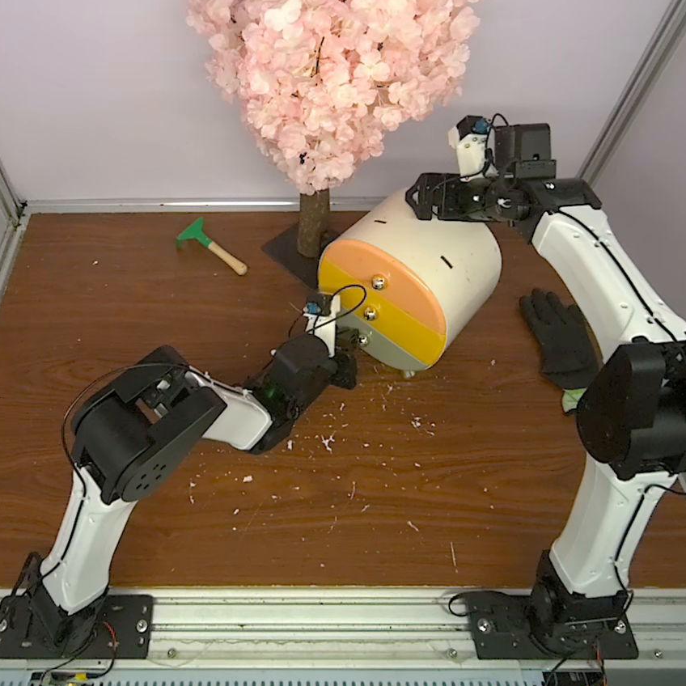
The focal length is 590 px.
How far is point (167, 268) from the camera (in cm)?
113.1
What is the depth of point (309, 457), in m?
0.89
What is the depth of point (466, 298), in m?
0.84
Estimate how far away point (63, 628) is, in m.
0.64
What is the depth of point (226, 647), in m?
0.74
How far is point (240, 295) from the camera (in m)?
1.09
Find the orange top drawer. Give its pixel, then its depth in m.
(388, 274), 0.839 m
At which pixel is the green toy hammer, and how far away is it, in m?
(197, 229), 1.153 m
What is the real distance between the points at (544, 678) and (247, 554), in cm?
38.9
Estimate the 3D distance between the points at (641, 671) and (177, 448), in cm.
67.0
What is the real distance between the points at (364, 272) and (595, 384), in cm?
36.8
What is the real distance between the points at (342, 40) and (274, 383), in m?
0.43
